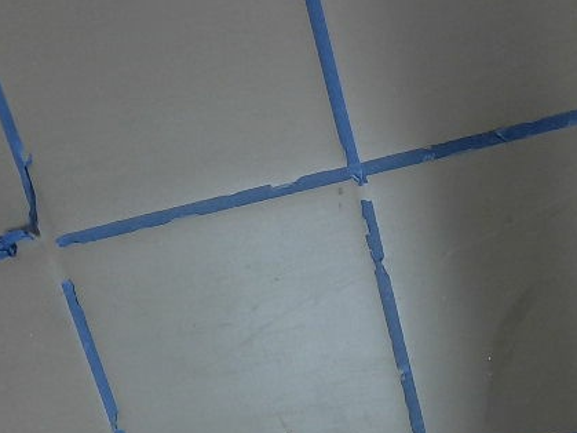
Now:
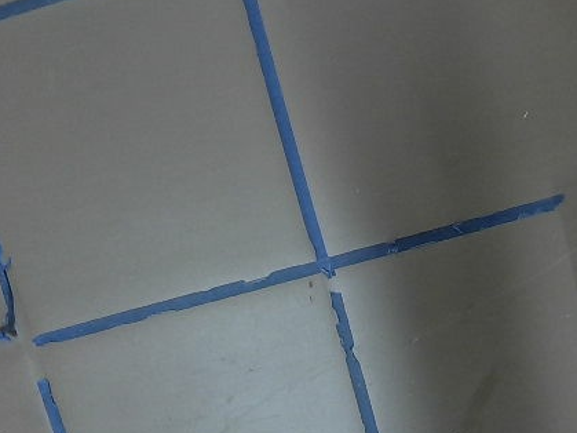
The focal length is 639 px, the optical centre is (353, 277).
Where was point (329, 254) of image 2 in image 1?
[361, 159]
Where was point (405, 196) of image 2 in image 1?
[445, 98]
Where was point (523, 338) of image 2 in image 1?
[564, 256]
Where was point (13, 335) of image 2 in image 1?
[36, 235]
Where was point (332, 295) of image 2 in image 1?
[362, 204]
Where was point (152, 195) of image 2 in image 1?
[175, 90]
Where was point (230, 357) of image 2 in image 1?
[256, 265]
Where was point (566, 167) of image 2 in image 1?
out of view
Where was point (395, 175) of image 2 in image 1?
[435, 74]
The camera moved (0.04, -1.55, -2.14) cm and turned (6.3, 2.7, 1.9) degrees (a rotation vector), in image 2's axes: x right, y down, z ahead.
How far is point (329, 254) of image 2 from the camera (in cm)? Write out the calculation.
Same point in image 1: (361, 159)
Lens distortion: small
With the camera's turn undone = (361, 159) rotated by (-6.3, -2.7, -1.9) degrees = (328, 231)
Shift in y = 231 − 254 = -23 px
Pixels from centre = 231 − 277 = -46 px
Depth = (focal length × move down − pixels from centre × move ahead) / shift = (639 × (-1.55) − (-46) × (-2.14)) / (-23) = (-990.45 − 98.44) / (-23) = -1088.89 / (-23) = 47.3 cm
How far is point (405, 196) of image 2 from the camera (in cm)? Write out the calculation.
Same point in image 1: (445, 98)
Lens distortion: small
With the camera's turn undone = (445, 98) rotated by (-6.3, -2.7, -1.9) degrees = (408, 170)
Shift in y = 170 − 196 = -26 px
Pixels from centre = 170 − 277 = -107 px
Depth = (focal length × move down − pixels from centre × move ahead) / shift = (639 × (-1.55) − (-107) × (-2.14)) / (-26) = (-990.45 − 228.98) / (-26) = -1219.43 / (-26) = 46.9 cm
